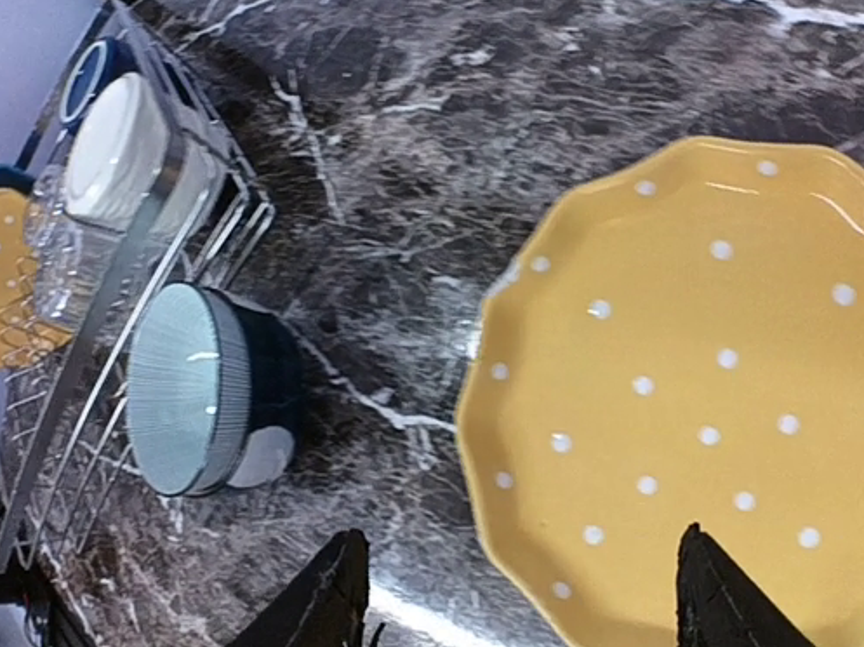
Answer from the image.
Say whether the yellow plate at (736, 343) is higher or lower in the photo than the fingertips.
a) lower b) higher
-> b) higher
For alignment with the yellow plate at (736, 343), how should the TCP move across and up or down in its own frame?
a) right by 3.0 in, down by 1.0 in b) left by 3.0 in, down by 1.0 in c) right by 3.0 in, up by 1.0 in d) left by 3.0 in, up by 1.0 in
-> a) right by 3.0 in, down by 1.0 in
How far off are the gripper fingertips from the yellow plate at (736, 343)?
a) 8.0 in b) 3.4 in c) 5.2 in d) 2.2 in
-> c) 5.2 in
